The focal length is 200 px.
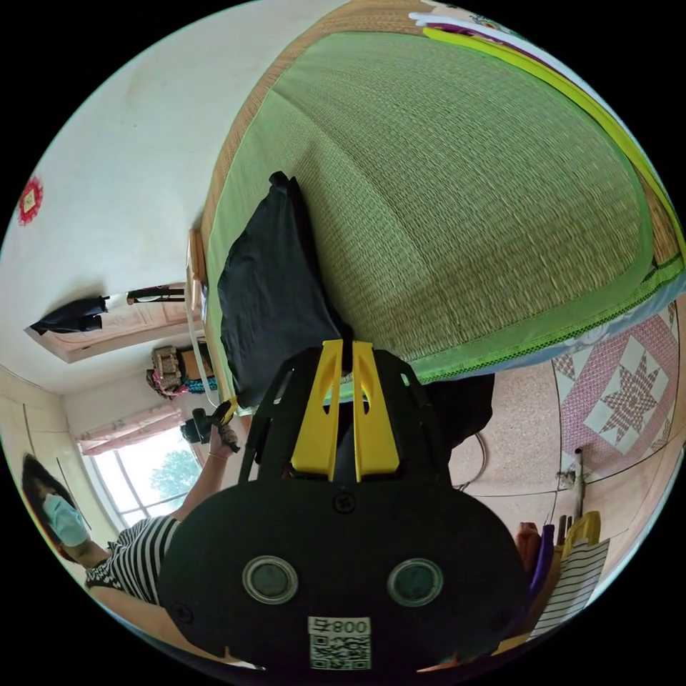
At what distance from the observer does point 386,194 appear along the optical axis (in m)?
0.223

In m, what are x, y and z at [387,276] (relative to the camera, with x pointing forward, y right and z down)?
(0.259, 0.053, -0.097)

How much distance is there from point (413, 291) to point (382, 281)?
49mm

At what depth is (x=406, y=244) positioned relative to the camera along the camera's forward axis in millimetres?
226

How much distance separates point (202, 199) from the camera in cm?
96.2

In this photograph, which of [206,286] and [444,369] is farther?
[206,286]

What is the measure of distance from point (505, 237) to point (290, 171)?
18.01 inches

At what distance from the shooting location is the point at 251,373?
639 millimetres

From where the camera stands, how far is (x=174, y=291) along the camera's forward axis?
1.620 metres

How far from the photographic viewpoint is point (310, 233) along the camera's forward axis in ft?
1.117

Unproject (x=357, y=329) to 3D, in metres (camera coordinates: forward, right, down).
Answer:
(0.317, 0.015, -0.031)

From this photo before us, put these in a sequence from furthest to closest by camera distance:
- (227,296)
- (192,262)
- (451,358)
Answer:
1. (192,262)
2. (227,296)
3. (451,358)

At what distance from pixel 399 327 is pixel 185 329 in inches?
142.64

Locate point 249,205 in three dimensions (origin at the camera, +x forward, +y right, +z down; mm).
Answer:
(509, -314, -457)

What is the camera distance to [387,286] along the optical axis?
0.864 feet

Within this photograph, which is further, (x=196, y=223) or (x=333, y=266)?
(x=196, y=223)

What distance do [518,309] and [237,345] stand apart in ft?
2.615

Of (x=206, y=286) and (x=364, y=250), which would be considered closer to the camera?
(x=364, y=250)

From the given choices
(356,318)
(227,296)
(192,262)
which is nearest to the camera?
(356,318)

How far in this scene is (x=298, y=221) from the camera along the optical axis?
0.327m

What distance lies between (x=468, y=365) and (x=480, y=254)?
0.124m

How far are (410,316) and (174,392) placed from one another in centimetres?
372.6

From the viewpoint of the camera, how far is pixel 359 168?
237 millimetres
